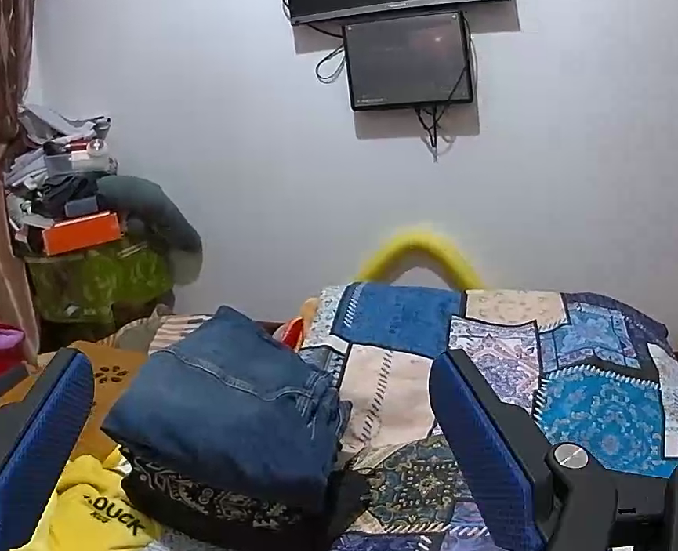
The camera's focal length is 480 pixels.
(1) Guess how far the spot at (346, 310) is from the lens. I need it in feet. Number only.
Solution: 2.8
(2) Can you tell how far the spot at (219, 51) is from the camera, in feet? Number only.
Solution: 5.1
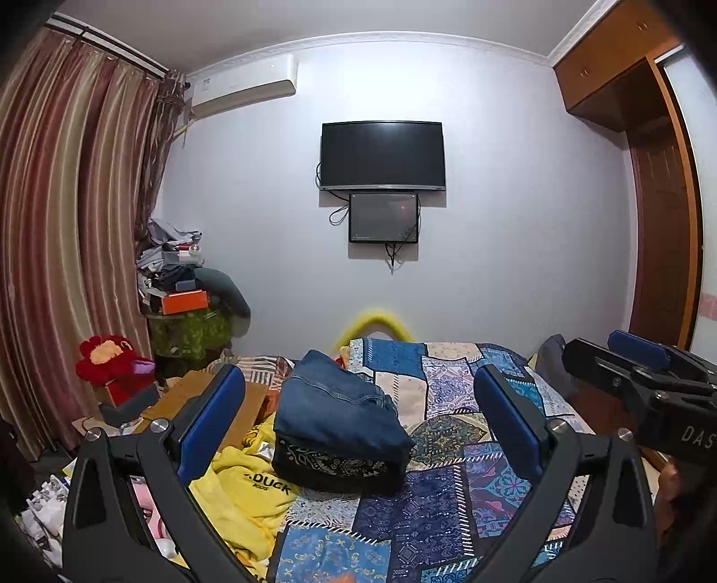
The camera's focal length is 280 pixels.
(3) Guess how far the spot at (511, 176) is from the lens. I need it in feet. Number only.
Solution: 4.6
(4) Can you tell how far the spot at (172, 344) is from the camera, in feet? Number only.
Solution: 4.3
